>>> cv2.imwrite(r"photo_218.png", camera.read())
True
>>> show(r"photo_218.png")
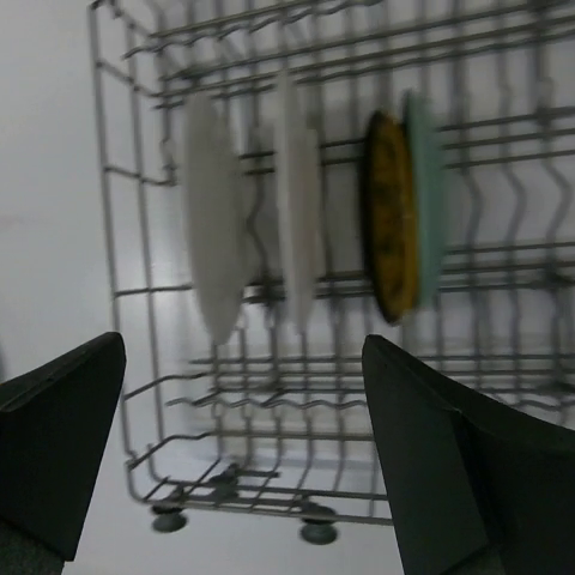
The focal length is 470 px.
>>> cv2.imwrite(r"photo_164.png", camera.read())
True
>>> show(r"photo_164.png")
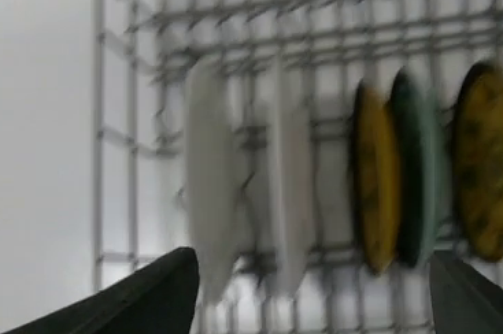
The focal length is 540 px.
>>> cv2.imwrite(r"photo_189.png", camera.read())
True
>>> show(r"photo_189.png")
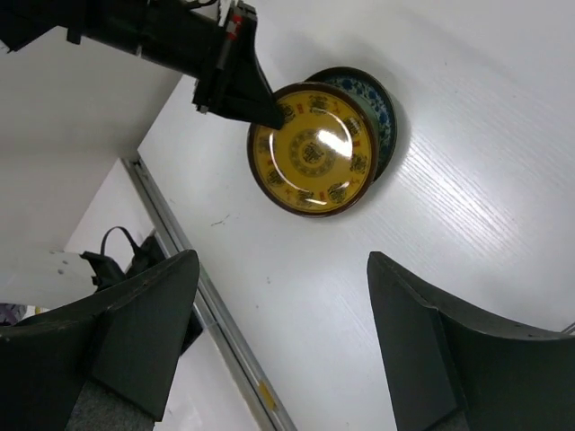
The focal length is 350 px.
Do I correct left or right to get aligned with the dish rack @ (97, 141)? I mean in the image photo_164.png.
left

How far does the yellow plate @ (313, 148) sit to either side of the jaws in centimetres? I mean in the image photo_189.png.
2.4 right

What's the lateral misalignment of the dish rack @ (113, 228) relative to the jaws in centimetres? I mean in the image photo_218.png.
14.2 left

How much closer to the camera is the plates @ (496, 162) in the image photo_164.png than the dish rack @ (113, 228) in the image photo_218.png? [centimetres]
9.0

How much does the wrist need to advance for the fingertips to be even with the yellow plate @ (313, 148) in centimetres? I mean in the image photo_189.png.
23.5

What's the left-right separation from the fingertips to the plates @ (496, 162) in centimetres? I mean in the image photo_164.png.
12.0 right

